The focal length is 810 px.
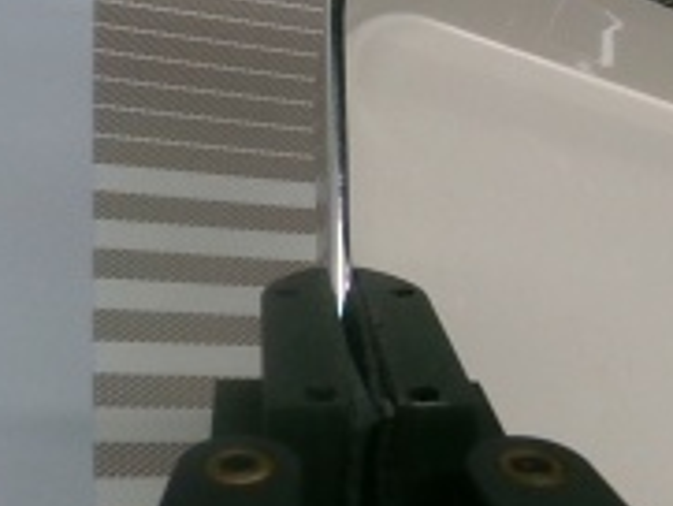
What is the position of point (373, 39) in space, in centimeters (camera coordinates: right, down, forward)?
(0.9, -5.4, 20.8)

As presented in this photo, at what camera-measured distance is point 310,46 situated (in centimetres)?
35.1

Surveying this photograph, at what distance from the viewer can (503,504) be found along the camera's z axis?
0.227 feet

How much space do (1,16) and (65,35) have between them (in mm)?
24

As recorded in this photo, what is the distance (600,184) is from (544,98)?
2.8cm

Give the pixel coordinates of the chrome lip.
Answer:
(336, 120)

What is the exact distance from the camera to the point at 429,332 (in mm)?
94

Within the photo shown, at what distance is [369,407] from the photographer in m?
0.086

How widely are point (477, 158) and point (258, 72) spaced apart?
15.2 centimetres

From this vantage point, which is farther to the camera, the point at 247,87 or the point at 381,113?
the point at 247,87

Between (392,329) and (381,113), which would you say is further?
(381,113)

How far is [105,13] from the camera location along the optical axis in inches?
12.51

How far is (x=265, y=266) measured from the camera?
299 millimetres

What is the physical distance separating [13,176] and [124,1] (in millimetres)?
94

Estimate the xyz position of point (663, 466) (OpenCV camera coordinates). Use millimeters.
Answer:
(78, 51, 198)

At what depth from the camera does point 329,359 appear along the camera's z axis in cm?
8.8

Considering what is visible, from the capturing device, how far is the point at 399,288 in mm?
111

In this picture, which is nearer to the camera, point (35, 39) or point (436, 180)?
point (436, 180)
